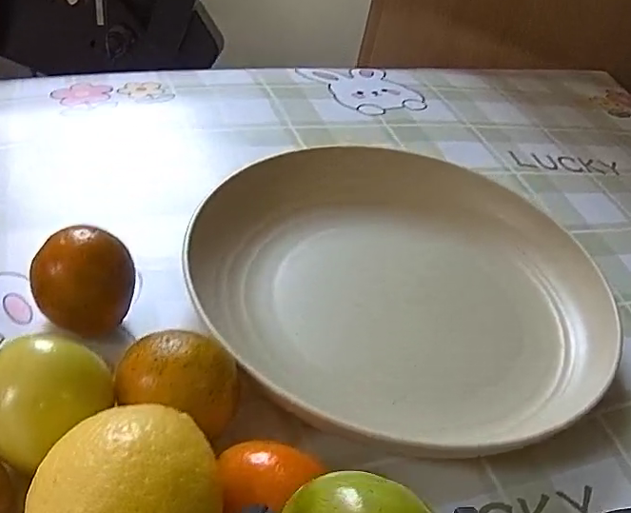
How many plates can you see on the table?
Just one.
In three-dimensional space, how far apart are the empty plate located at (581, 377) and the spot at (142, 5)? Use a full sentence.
The actual distance between the empty plate located at (581, 377) and the spot at (142, 5) is close to 966 millimetres.
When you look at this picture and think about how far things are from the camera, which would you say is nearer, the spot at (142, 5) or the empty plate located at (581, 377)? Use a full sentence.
From the camera's viewpoint, the closer of the spot at (142, 5) and the empty plate located at (581, 377) is the empty plate located at (581, 377).
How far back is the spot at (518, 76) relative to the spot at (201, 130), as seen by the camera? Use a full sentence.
The depth of the spot at (518, 76) minus the depth of the spot at (201, 130) comes out to 171 millimetres.
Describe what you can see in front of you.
An empty beige plate sits on a table covered with a green and white checked cloth with cartoon rabbits and flowers, and several round fruits in orange, yellow and green are grouped at the lower left.
